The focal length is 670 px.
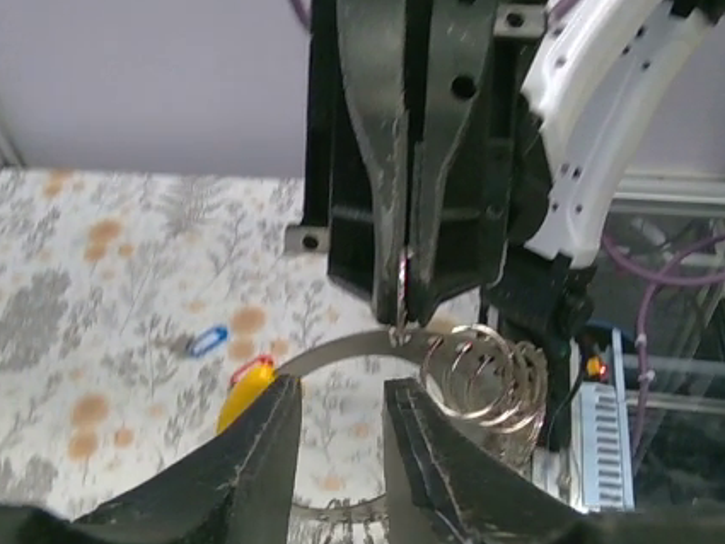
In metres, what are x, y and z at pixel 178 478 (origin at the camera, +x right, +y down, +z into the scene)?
(-0.024, 0.027, 0.086)

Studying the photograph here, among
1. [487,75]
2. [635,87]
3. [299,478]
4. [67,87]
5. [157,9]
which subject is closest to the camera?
[487,75]

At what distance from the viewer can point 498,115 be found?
0.237 meters

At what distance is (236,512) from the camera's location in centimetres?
7.5

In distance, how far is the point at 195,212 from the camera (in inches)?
33.63

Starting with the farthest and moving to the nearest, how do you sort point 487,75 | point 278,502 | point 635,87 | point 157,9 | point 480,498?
point 157,9 > point 635,87 > point 487,75 > point 278,502 > point 480,498

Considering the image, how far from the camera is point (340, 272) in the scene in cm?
22.0

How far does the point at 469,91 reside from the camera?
202mm

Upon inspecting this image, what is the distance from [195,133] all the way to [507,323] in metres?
0.540

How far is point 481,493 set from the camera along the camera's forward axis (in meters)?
0.081

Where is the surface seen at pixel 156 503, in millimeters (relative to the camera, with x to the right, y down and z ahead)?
(-24, 27, 76)

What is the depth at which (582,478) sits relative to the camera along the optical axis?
1.803 ft

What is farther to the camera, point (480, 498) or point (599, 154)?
point (599, 154)

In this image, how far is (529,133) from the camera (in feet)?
1.152

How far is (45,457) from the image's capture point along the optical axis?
60.8 cm

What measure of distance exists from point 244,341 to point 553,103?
428mm

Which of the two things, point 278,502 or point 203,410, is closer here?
point 278,502

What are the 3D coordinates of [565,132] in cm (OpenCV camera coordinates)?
(11.6, -7.9, 38.4)

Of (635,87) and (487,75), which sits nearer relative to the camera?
(487,75)

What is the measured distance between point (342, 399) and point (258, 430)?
0.531 m

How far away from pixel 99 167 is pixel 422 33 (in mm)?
892

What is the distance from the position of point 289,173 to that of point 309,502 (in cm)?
51.0

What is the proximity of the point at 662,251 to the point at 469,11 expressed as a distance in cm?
63.7
